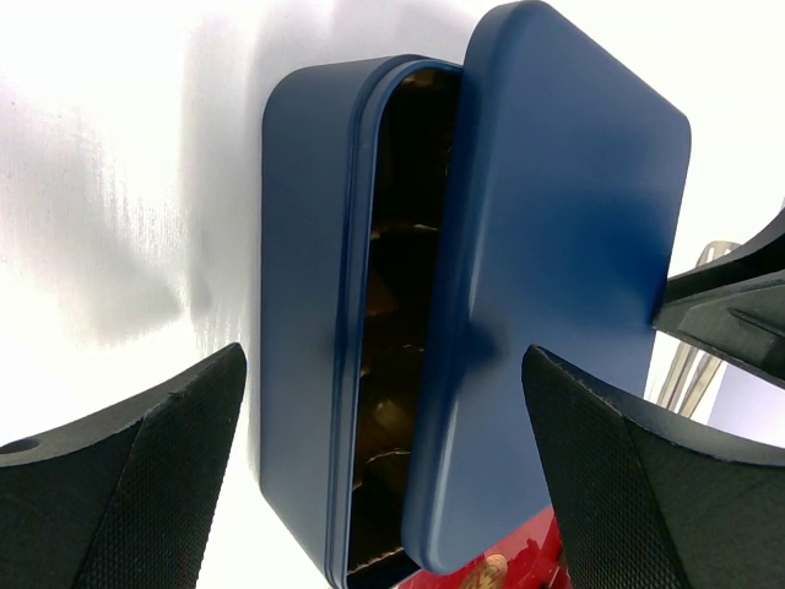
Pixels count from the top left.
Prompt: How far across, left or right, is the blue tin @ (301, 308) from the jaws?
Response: left 1.0 in

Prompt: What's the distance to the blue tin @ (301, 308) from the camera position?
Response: ~5.9 in

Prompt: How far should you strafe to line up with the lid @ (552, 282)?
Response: right 2.3 in

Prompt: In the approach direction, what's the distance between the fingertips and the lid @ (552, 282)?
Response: ~1.1 in

